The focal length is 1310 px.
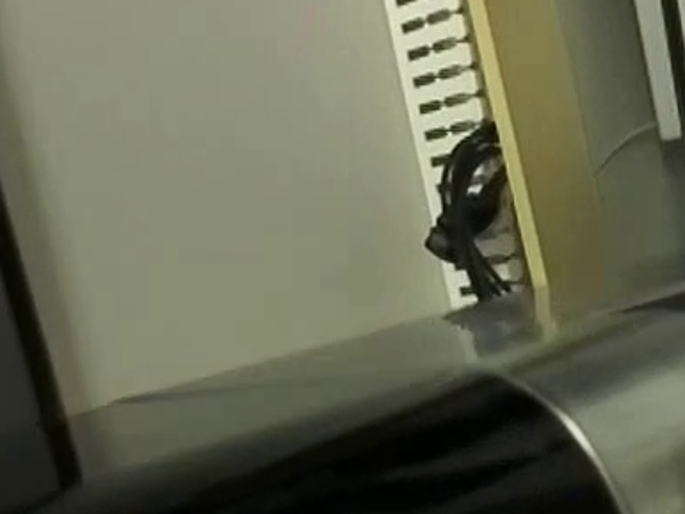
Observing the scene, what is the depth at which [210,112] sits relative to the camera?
23.83 inches

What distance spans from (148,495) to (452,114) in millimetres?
458

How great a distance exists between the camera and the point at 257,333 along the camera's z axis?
1.978ft

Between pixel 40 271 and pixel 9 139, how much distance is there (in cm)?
5.3

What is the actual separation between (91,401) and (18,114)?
11.7 cm

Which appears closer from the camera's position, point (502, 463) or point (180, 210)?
point (502, 463)

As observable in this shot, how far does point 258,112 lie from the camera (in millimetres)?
614

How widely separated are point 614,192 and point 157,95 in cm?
22.9

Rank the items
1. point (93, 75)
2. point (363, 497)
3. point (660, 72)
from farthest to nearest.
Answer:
point (660, 72) → point (93, 75) → point (363, 497)

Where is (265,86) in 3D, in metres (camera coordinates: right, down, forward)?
(-0.031, -0.075, 0.617)

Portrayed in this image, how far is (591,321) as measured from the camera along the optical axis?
23.0cm

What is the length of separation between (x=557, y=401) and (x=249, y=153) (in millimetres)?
421

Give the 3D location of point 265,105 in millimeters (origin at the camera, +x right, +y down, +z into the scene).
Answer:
(-31, -66, 616)

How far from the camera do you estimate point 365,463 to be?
18.4 centimetres

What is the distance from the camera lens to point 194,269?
59.4 cm

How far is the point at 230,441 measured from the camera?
0.609ft

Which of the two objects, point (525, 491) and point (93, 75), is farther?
point (93, 75)

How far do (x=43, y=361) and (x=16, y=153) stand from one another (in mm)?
83

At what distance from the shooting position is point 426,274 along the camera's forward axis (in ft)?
2.10

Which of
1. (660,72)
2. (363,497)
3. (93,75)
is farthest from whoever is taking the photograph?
(660,72)

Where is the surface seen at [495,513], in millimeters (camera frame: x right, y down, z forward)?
(22, 37, 186)

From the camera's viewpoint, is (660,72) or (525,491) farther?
(660,72)

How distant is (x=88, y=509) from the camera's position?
170 millimetres
